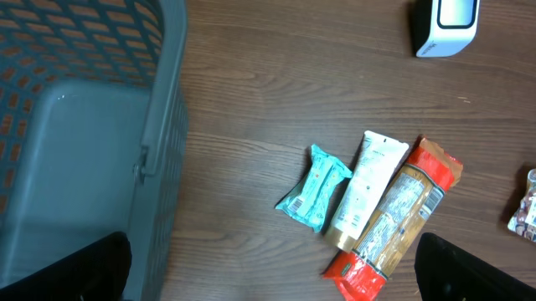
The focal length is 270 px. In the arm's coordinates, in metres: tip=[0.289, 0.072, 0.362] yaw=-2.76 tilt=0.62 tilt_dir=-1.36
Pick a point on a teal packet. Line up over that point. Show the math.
Teal packet: pixel (304, 204)
Spot straight below the gripper: (242, 204)
Gap right in the picture ~ 0.097 m
Gap up in the picture ~ 0.001 m
Picture right, in the arm's axes = (cos(yaw), sin(yaw)) = (cos(-2.76), sin(-2.76)) = (-0.928, -0.372)
Picture up, in the arm's axes = (-sin(yaw), cos(yaw)) = (0.372, -0.928)
Move = gap right * picture right + gap up * picture up = 0.097 * (-0.928, -0.372) + 0.001 * (0.372, -0.928) = (-0.090, -0.037) m
Target = tip + move = (0.289, 0.072) + (-0.090, -0.037) = (0.199, 0.035) m
Length of the move = sqrt((-0.090)**2 + (-0.037)**2) = 0.097 m
Lined up to begin with (within 0.02 m)? 0.097 >= 0.02, so no
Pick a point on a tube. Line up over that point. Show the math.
Tube: pixel (383, 150)
Spot straight below the gripper: (242, 204)
Gap right in the picture ~ 0.238 m
Gap up in the picture ~ 0.093 m
Picture right, in the arm's axes = (cos(yaw), sin(yaw)) = (cos(-2.76), sin(-2.76)) = (-0.928, -0.372)
Picture up, in the arm's axes = (-sin(yaw), cos(yaw)) = (0.372, -0.928)
Move = gap right * picture right + gap up * picture up = 0.238 * (-0.928, -0.372) + 0.093 * (0.372, -0.928) = (-0.186, -0.175) m
Target = tip + move = (0.289, 0.072) + (-0.186, -0.175) = (0.103, -0.103) m
Length of the move = sqrt((-0.186)**2 + (-0.175)**2) = 0.255 m
Lined up to begin with (within 0.02 m)? 0.255 >= 0.02, so no
